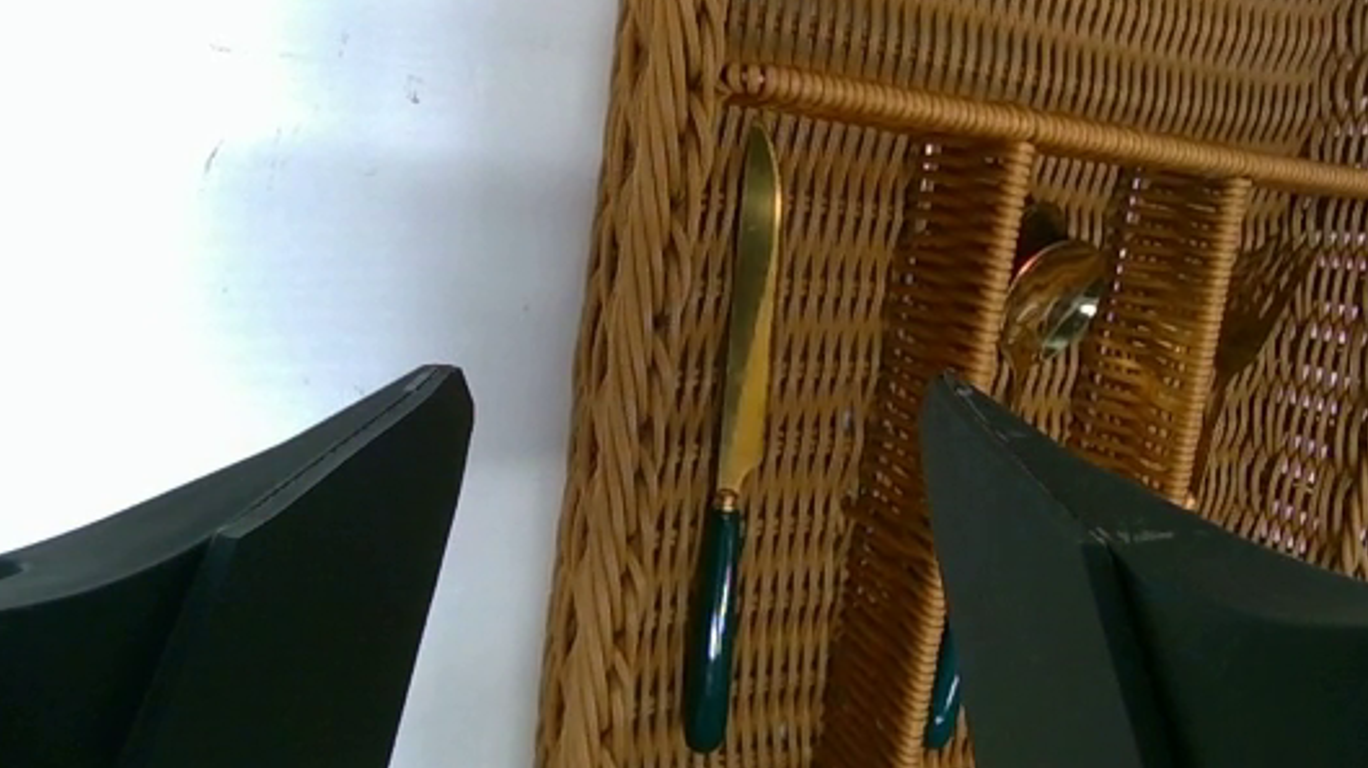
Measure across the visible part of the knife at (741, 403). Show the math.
True size: about 18.8 cm
Edges: (701, 751), (772, 148)
Size in pixels = sqrt((772 - 701)^2 + (751 - 148)^2) = 607 px
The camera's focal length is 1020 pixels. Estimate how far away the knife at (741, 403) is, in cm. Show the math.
Depth = focal length * true size / size in pixels = 1020 * 18.8 / 607 = 31.6 cm
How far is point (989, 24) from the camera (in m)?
0.318
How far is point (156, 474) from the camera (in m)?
0.253
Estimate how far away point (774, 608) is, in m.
0.329
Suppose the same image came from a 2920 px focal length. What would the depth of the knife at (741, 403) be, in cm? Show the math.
Depth = focal length * true size / size in pixels = 2920 * 18.8 / 607 = 90.4 cm
